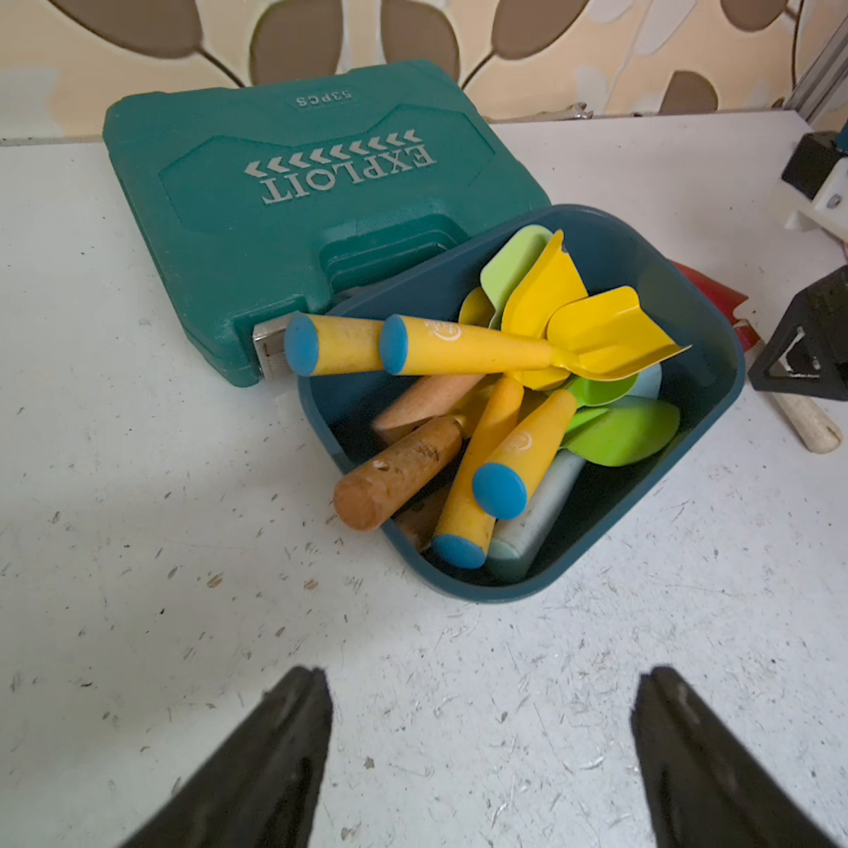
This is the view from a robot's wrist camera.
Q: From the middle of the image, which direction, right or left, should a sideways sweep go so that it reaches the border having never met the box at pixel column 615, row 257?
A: left
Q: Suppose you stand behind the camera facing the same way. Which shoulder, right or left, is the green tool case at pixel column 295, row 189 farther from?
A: right
